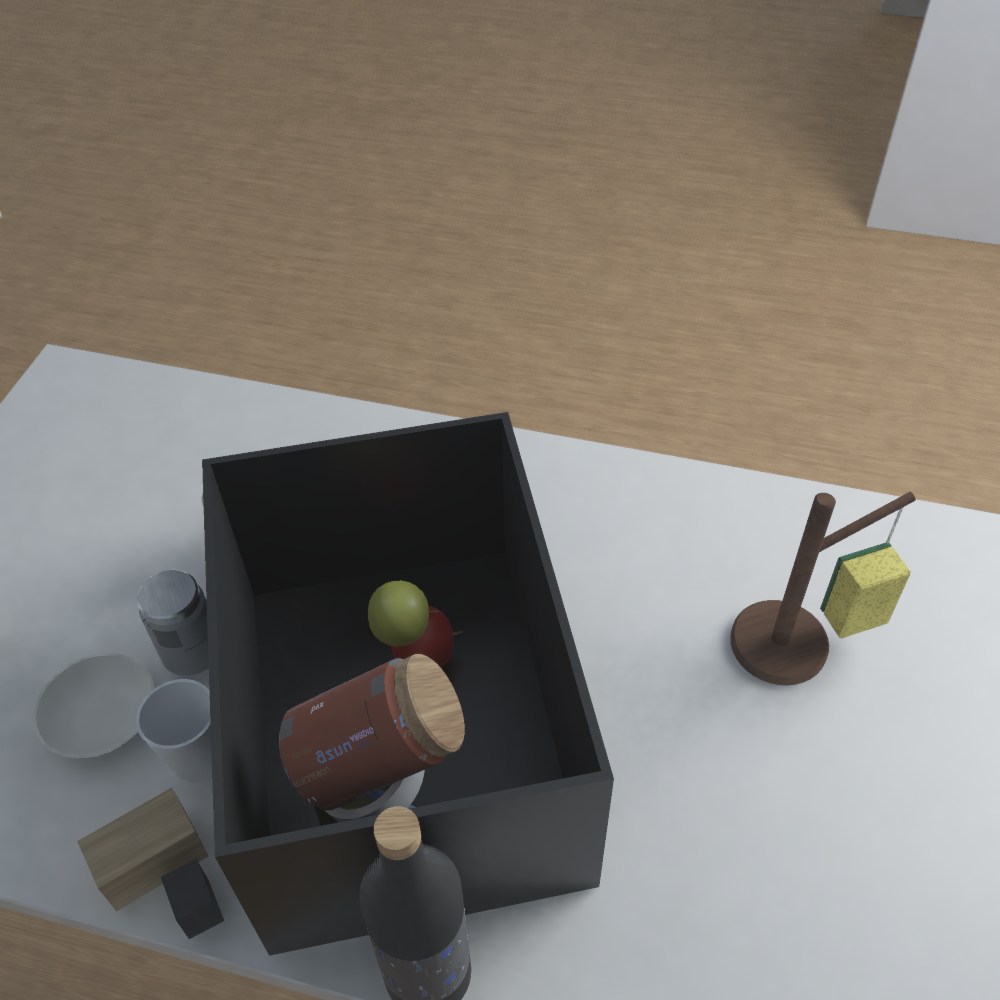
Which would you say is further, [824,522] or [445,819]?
[824,522]

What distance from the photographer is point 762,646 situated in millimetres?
1144

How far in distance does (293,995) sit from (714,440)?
1.41 metres

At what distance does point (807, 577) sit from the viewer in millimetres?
1053

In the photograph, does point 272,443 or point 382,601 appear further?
point 272,443

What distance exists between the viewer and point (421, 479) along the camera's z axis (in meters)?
1.12

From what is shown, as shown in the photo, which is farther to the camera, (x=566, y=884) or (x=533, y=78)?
(x=533, y=78)

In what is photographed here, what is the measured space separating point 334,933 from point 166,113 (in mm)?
3008

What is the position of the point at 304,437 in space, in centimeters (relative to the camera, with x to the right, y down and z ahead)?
(-24.5, -7.8, 137.0)

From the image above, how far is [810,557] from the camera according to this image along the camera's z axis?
3.371 feet

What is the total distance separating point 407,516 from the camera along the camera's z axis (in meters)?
1.16

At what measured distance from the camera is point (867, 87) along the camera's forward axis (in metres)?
3.39

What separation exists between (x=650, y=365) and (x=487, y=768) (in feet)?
5.49

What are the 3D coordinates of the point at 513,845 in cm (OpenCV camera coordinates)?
(1.1, 28.0, 88.8)

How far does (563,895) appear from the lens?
994 mm

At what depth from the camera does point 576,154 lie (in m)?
3.18

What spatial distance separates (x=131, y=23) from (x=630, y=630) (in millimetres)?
3420
